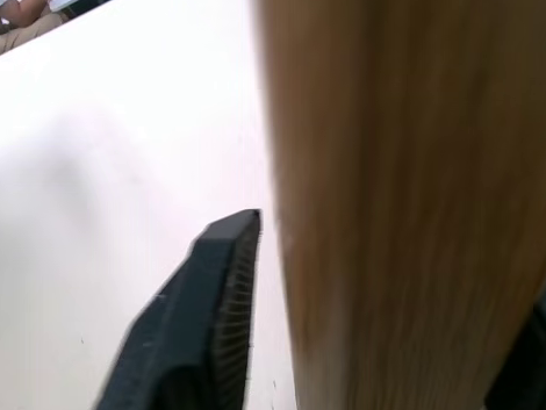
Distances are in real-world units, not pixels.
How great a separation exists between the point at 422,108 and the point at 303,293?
0.099 ft

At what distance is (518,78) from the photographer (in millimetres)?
43

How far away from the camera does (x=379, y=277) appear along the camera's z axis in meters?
0.06

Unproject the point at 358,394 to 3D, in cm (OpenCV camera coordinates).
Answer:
(1.3, 2.8, 6.8)

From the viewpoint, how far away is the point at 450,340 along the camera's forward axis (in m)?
0.06

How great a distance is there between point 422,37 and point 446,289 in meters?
0.03

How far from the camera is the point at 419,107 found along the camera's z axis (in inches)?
1.82

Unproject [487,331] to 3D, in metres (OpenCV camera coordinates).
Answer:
(0.029, 0.017, 0.060)

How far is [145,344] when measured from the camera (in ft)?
0.21

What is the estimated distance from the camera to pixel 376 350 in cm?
6.1

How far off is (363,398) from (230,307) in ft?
0.08

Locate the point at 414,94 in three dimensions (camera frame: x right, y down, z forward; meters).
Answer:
(0.015, -0.011, 0.046)

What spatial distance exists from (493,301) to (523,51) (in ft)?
0.10

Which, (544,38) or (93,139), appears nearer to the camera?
(544,38)

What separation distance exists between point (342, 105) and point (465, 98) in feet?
0.04

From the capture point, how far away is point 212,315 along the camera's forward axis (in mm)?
67

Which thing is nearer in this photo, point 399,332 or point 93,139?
point 399,332

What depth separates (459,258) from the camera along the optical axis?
0.176 feet

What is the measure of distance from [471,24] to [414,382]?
0.161ft

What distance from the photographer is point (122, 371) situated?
0.209 feet
